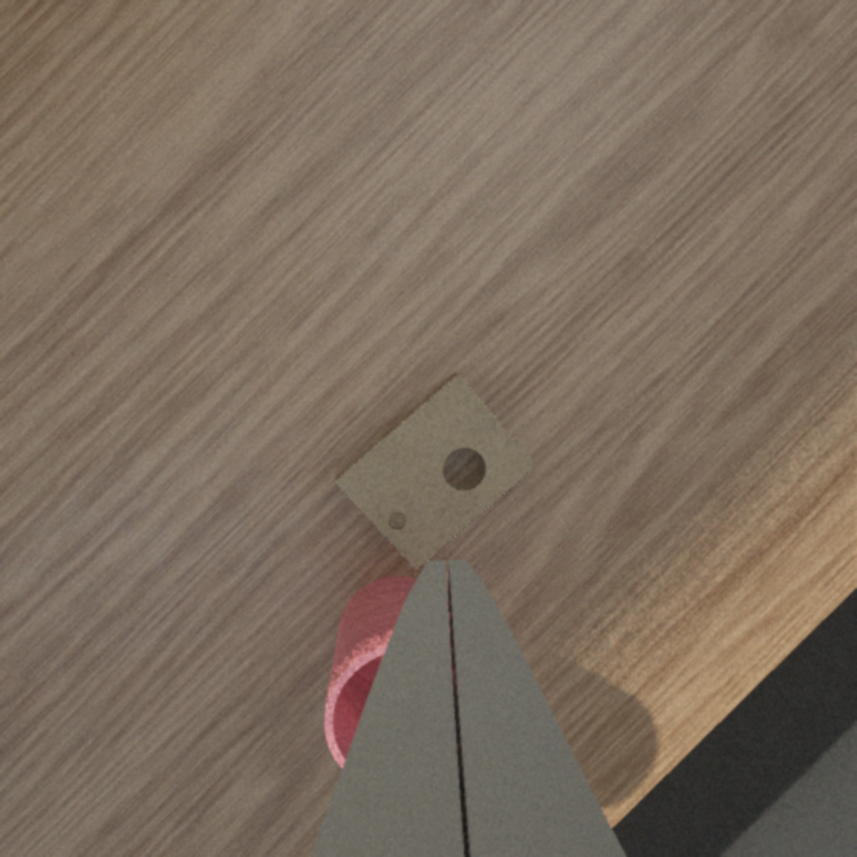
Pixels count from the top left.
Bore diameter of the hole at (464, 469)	2.5 cm
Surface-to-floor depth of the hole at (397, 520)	0.4 cm
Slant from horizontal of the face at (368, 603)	88 degrees
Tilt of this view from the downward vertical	10 degrees
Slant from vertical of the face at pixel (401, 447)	90 degrees
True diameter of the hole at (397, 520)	1.0 cm
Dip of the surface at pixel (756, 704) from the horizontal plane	90 degrees
